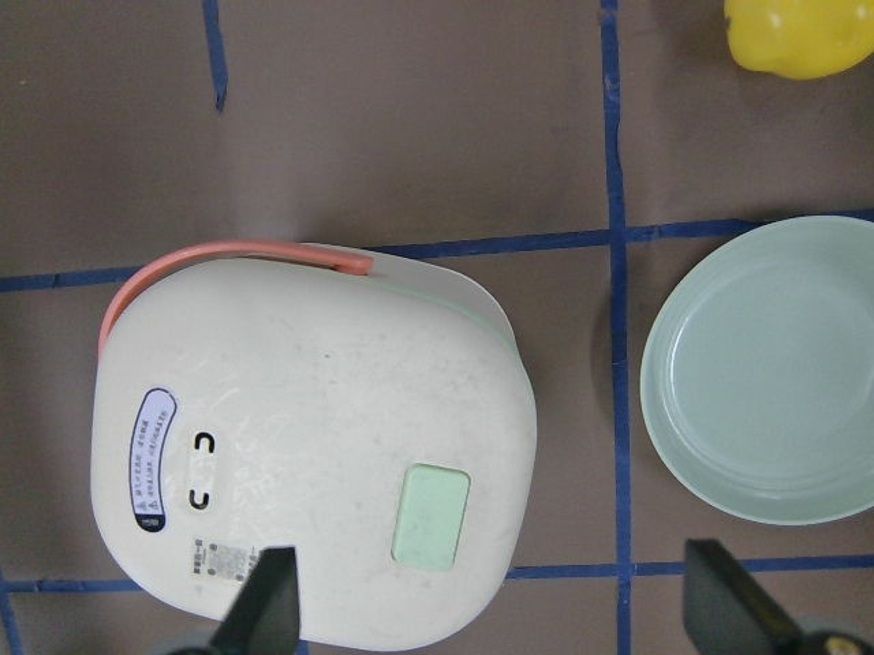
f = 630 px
The approach depth from the fingertips to the pale mint button located at [434, 490] is about 88 millimeters.
With the gripper as reference, the pale mint button located at [434, 490] sits to the left.
